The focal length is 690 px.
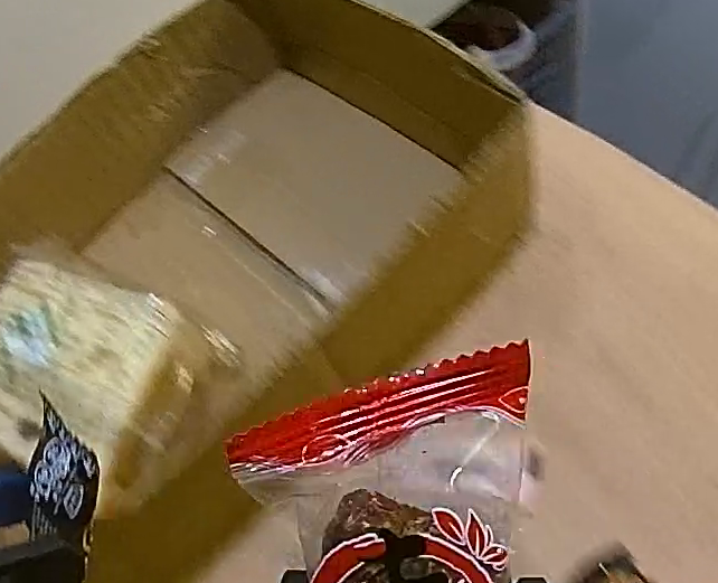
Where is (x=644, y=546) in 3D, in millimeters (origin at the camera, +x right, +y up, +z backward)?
(89, -77, -191)

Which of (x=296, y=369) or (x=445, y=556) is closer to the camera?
(x=445, y=556)

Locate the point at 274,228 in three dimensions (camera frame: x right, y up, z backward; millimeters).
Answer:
(-34, 26, -281)

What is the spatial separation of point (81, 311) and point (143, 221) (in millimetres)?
75

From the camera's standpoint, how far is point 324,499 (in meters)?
0.112

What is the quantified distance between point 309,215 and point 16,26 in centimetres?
18.7

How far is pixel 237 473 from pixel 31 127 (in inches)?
11.77

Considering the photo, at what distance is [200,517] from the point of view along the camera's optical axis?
20.4cm

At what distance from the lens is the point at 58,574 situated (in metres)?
0.136

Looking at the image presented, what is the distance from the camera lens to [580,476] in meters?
0.207

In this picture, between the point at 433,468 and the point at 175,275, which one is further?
the point at 175,275

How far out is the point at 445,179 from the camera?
0.903 ft

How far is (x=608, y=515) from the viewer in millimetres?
199

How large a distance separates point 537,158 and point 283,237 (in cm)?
10.8

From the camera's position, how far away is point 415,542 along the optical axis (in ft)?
0.328

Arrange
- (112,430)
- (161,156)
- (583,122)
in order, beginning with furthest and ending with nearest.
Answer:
(583,122)
(161,156)
(112,430)

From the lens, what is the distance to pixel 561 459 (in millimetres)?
212

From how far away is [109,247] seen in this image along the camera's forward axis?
30.4 cm

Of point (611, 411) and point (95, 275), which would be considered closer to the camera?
point (611, 411)

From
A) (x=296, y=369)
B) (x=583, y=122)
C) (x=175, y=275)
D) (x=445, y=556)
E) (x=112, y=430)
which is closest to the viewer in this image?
(x=445, y=556)

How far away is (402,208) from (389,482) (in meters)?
0.174

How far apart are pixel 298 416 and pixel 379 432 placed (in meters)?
0.015

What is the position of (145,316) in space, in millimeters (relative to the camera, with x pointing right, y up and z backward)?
(-74, -7, -234)
